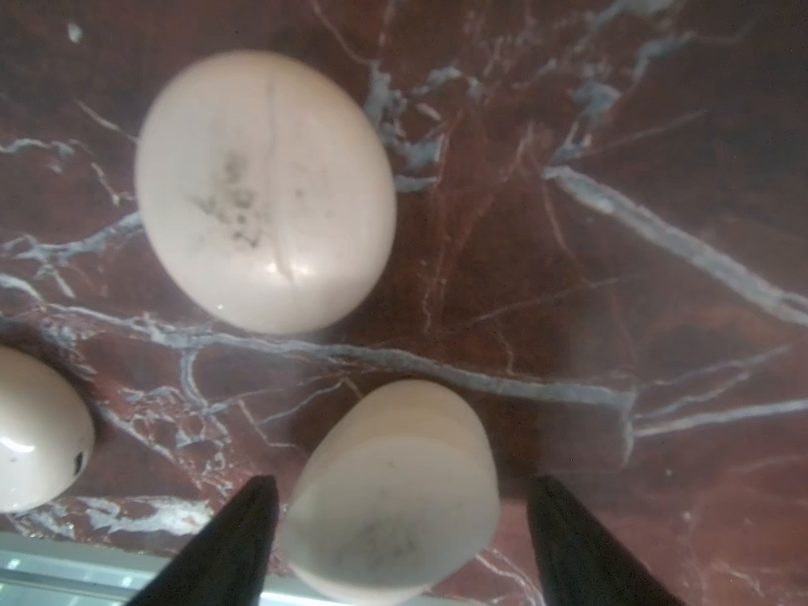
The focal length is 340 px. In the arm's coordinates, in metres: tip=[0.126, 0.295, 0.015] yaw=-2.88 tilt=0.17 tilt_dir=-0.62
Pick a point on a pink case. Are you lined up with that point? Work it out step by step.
Pink case: pixel (391, 524)
Going straight down, the gripper lands at: (401, 492)
Error right in the picture: about 0.000 m
Error up in the picture: about 0.010 m (as if seen from straight overhead; perspective puts the point's pixel below the landing spot)
Picture right, in the arm's axes = (cos(yaw), sin(yaw)) = (cos(-2.88), sin(-2.88)) = (-0.966, -0.259)
Picture up, in the arm's axes = (-sin(yaw), cos(yaw)) = (0.259, -0.966)
Move = error right * picture right + error up * picture up = 0.000 * (-0.966, -0.259) + 0.010 * (0.259, -0.966) = (0.003, -0.010) m
Goal = tip + move = (0.126, 0.295) + (0.003, -0.010) = (0.129, 0.285) m
Length of the move = sqrt(0.003^2 + (-0.010)^2) = 0.010 m
Lined up (within 0.02 m)? 0.010 < 0.02, so yes
